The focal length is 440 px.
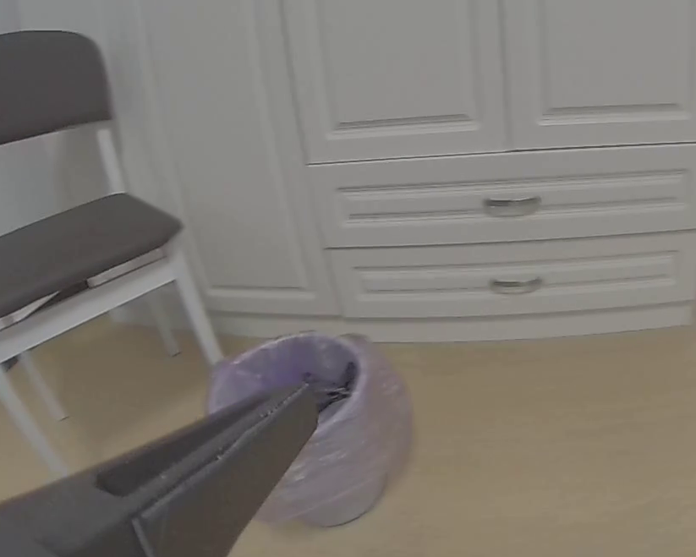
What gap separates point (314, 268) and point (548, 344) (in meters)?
0.543

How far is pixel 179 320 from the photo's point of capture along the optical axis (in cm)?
127.3

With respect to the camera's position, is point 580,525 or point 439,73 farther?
point 439,73

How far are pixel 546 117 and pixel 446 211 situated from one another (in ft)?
0.861

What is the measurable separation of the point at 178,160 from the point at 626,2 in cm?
96.3

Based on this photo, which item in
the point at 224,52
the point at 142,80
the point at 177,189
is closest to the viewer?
the point at 224,52

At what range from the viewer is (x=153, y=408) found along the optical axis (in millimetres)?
1037

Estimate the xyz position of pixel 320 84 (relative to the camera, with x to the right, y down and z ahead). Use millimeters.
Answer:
(-66, -349, 780)

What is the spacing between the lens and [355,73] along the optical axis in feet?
2.449

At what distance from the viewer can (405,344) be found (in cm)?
104.7

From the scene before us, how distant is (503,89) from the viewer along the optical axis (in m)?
0.673

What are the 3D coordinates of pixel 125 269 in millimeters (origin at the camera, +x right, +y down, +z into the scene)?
(-354, -2, 712)

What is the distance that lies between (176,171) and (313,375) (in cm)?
56.2

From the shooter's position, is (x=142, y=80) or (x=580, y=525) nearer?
(x=580, y=525)

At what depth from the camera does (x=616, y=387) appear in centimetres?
75.0

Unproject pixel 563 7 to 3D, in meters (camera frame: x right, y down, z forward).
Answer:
(0.332, -0.441, 0.563)

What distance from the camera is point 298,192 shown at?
36.02 inches

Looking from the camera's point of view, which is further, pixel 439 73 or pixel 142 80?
pixel 142 80

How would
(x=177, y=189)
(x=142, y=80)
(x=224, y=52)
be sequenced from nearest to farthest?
(x=224, y=52)
(x=142, y=80)
(x=177, y=189)

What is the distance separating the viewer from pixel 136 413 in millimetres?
1034

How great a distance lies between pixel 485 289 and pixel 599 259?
0.245m

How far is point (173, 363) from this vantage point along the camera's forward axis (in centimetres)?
117.7

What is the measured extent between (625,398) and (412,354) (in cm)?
46.8
